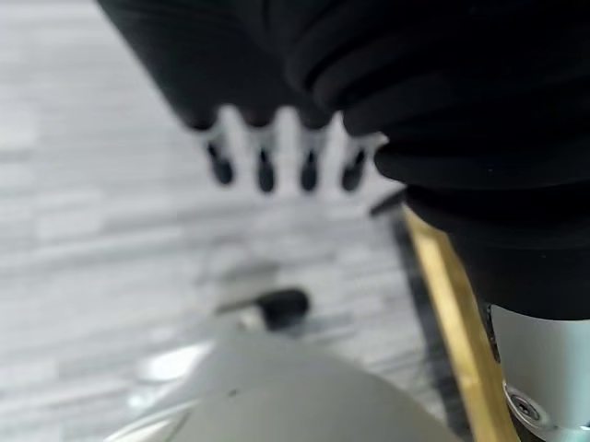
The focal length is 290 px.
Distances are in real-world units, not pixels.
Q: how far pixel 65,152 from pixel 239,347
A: 596 millimetres
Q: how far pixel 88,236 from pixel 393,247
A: 641 millimetres
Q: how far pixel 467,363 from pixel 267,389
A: 560 millimetres
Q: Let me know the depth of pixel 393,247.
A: 692 millimetres
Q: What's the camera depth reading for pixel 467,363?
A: 542 millimetres
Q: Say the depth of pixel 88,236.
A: 552 millimetres
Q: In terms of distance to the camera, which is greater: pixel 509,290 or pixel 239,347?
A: pixel 239,347
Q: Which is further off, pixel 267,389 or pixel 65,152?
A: pixel 65,152
